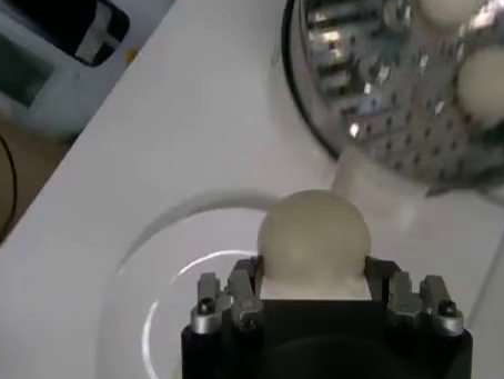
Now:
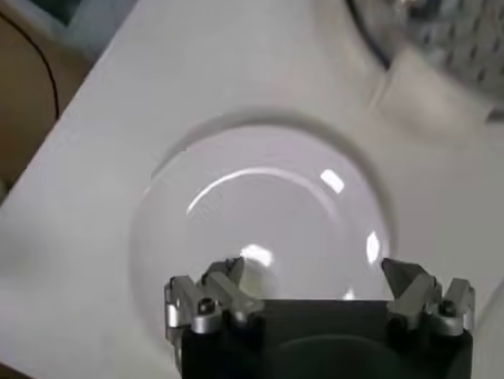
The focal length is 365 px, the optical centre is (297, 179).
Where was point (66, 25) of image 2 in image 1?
[27, 106]
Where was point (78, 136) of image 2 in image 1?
[42, 229]
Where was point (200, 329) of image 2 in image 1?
on the gripper
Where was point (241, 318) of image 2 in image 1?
on the gripper
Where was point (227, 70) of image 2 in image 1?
[190, 158]
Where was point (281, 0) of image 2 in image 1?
[239, 93]
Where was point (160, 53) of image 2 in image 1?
[126, 146]
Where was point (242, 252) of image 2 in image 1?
hidden
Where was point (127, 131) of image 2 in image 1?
[93, 221]
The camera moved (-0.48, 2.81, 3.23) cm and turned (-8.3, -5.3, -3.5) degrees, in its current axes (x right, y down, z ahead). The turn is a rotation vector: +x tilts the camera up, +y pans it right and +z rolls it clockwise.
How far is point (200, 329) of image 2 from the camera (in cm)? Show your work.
In image 1: it moves with the camera, so can't triangulate
Depth by eye ≈ 14.1 cm
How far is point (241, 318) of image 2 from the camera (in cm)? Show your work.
In image 1: it moves with the camera, so can't triangulate
Depth by eye ≈ 14.4 cm
